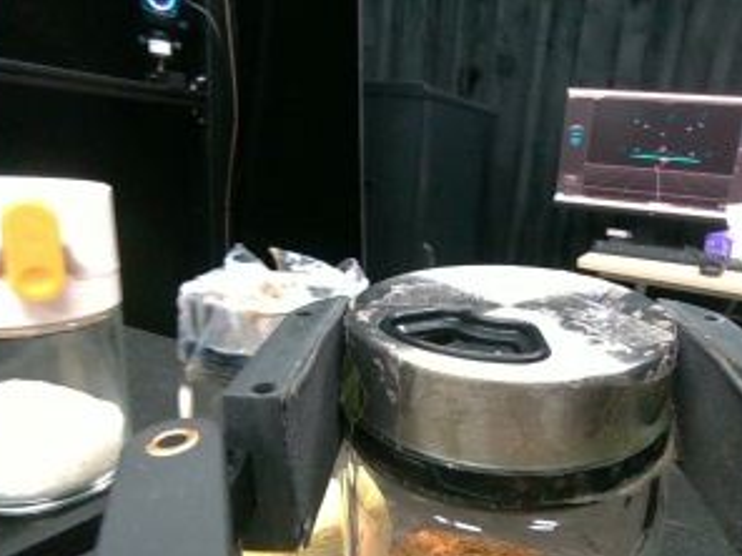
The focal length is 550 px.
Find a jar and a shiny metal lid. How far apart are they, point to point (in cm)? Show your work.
Jar: pixel (510, 409), depth: about 6.9 cm
Shiny metal lid: pixel (462, 369), depth: about 7.0 cm
Gap in the image plane: about 0.8 cm
Depth gap = 7.0 - 6.9 = 0.1 cm
Distance = sqrt(gap in the image plane^2 + depth gap^2) = sqrt(0.8^2 + 0.1^2) = 0.8 cm
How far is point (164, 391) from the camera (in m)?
0.327
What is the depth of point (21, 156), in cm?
103.6
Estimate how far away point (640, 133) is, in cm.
162.3
